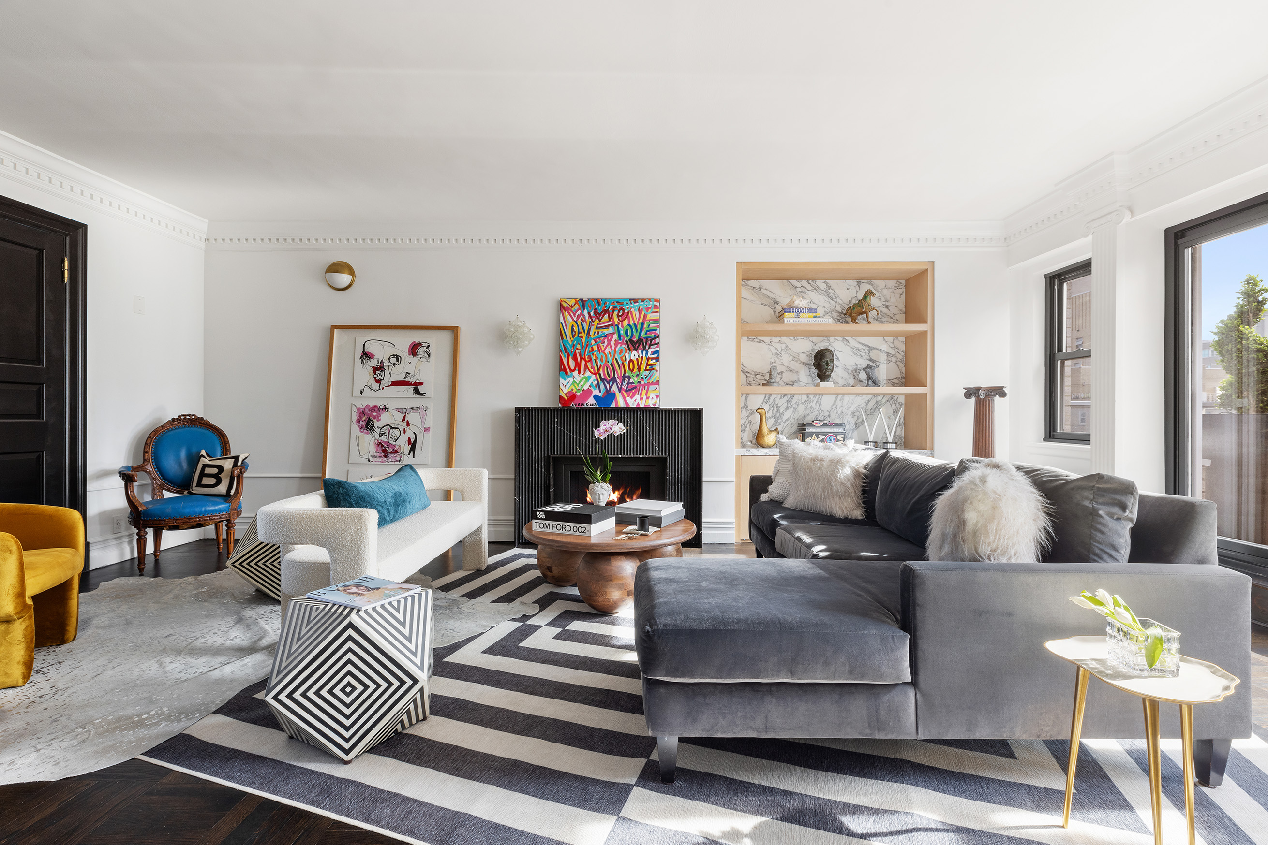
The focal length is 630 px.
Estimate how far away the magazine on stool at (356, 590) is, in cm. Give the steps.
Edge pixels: (305, 595), (420, 588)
Physical size across the line of sight ≈ 36.6 cm
Apparent size = √((420 - 305)² + (595 - 588)²) = 115 px
Distance = focal length · physical size / apparent size = 630 · 36.6 / 115 = 200.5 cm
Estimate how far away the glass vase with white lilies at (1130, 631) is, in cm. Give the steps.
Edge pixels: (1069, 598), (1178, 666)
Physical size across the line of sight ≈ 26.6 cm
Apparent size = √((1178 - 1069)² + (666 - 598)²) = 128 px
Distance = focal length · physical size / apparent size = 630 · 26.6 / 128 = 130.9 cm
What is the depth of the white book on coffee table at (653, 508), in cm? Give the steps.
Edge pixels: (615, 506), (683, 513)
Physical size across the line of sight ≈ 36.7 cm
Apparent size = √((683 - 615)² + (513 - 506)²) = 68 px
Distance = focal length · physical size / apparent size = 630 · 36.7 / 68 = 340.0 cm
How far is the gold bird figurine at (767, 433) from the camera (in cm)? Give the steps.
Edge pixels: (764, 408), (765, 448)
Physical size across the line of sight ≈ 31.1 cm
Apparent size = √((765 - 764)² + (448 - 408)²) = 40 px
Distance = focal length · physical size / apparent size = 630 · 31.1 / 40 = 489.8 cm
